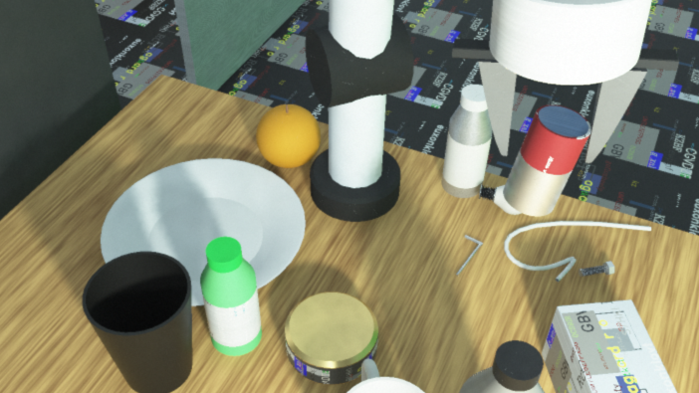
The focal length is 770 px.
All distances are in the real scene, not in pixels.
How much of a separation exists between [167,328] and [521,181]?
1.004ft

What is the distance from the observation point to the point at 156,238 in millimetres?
808

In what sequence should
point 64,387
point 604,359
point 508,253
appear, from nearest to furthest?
1. point 604,359
2. point 64,387
3. point 508,253

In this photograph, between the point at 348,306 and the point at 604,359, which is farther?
the point at 348,306

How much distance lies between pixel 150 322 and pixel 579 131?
1.425 feet

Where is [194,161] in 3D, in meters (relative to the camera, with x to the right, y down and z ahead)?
(-0.177, -0.040, 0.870)

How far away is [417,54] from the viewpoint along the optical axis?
254.3 cm

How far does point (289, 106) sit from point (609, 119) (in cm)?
48.8

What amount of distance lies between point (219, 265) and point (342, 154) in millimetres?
216

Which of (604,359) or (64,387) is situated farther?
(64,387)

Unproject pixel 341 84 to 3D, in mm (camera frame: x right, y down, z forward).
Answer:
(-8, -104, 709)

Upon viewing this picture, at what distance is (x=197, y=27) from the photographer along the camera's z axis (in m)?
2.173

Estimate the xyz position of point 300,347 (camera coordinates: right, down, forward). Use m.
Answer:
(-0.044, 0.134, 0.674)

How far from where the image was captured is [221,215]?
0.834m

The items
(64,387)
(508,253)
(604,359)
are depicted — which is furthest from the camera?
(508,253)

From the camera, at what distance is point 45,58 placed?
95.9cm

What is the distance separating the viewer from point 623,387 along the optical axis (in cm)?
60.8

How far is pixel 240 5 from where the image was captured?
7.738ft

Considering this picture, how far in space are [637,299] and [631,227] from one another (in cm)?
9.8

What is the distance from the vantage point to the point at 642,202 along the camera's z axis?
2.050 metres

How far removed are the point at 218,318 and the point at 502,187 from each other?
13.64 inches

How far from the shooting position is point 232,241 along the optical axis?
0.648 metres
